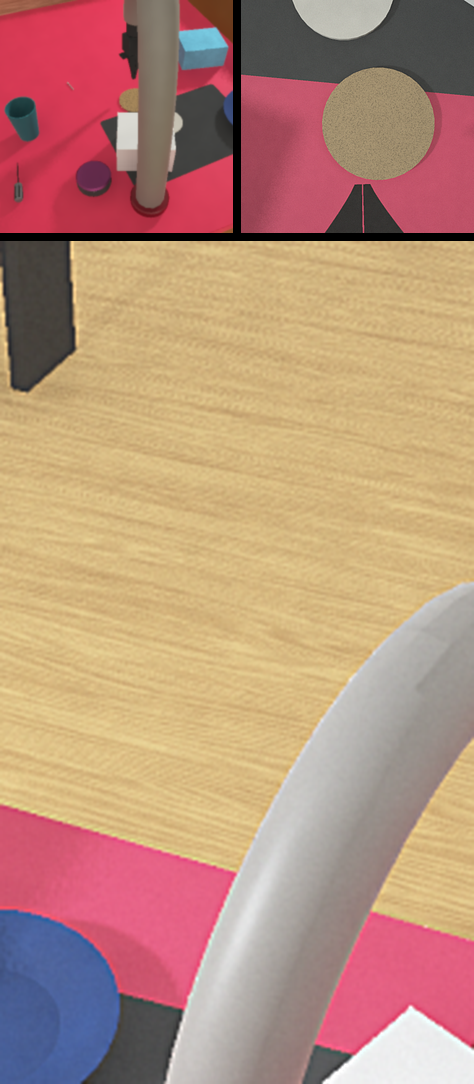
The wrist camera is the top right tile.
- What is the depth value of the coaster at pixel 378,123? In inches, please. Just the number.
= 7.6
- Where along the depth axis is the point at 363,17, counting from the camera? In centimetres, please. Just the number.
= 18.8
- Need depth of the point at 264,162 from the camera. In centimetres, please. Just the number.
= 19.9
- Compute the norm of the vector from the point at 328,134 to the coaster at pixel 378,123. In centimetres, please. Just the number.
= 4.5
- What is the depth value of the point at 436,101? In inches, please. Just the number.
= 7.7
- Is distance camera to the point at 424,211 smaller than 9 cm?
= no
